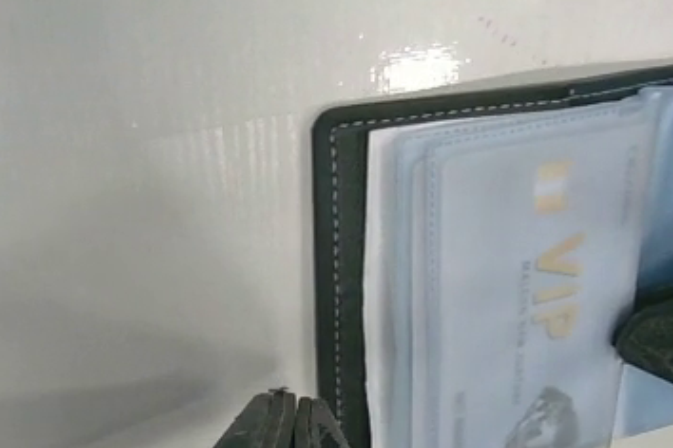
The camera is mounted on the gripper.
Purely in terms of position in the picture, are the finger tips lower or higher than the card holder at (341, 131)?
lower
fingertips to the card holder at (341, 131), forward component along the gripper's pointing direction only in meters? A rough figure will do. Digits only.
0.04
